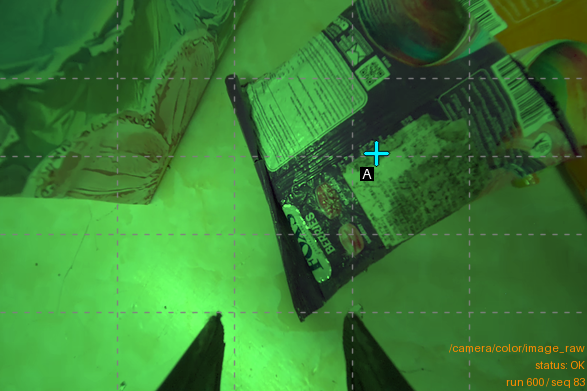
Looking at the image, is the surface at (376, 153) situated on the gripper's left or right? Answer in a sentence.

That's right.

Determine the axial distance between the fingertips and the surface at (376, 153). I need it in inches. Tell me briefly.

2.0 inches or so.

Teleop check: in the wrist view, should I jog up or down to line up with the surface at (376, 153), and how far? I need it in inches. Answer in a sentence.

I'd say 1.9 inches up.

